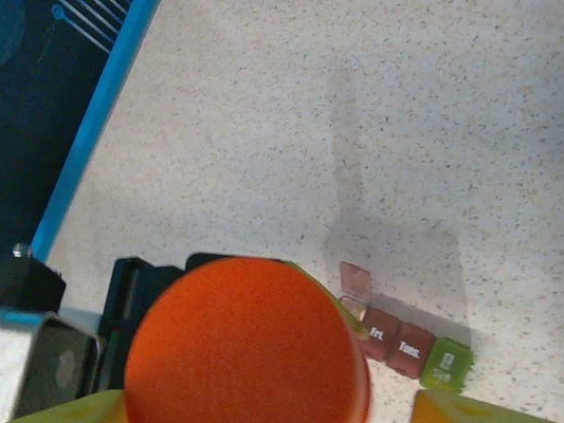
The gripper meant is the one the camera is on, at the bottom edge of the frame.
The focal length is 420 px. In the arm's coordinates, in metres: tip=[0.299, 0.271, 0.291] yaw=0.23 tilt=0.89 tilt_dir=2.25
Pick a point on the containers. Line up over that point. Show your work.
Containers: at (408, 348)
Where the gripper would land: (272, 411)
Error right in the picture ~ -0.016 m (as if seen from straight overhead; perspective puts the point's pixel right of the landing spot)
Error up in the picture ~ 0.036 m
Picture right, in the arm's axes = (cos(yaw), sin(yaw)) = (cos(0.23), sin(0.23)) = (0.974, 0.228)
Picture up, in the arm's axes = (-sin(yaw), cos(yaw)) = (-0.228, 0.974)
Move = error right * picture right + error up * picture up = -0.016 * (0.974, 0.228) + 0.036 * (-0.228, 0.974) = (-0.024, 0.031) m
Goal = tip + move = (0.299, 0.271) + (-0.024, 0.031) = (0.275, 0.302) m
Length of the move = sqrt((-0.024)**2 + 0.031**2) = 0.039 m
Lined up to begin with (within 0.02 m)? 0.039 >= 0.02, so no
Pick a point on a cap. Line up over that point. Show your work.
Cap: at (243, 375)
Where the gripper would land: (272, 411)
Error right in the picture ~ 0.003 m
Error up in the picture ~ 0.008 m
Picture right, in the arm's axes = (cos(yaw), sin(yaw)) = (cos(0.23), sin(0.23)) = (0.974, 0.228)
Picture up, in the arm's axes = (-sin(yaw), cos(yaw)) = (-0.228, 0.974)
Move = error right * picture right + error up * picture up = 0.003 * (0.974, 0.228) + 0.008 * (-0.228, 0.974) = (0.001, 0.008) m
Goal = tip + move = (0.299, 0.271) + (0.001, 0.008) = (0.300, 0.279) m
Length of the move = sqrt(0.001**2 + 0.008**2) = 0.008 m
Lined up to begin with (within 0.02 m)? 0.008 < 0.02, so yes
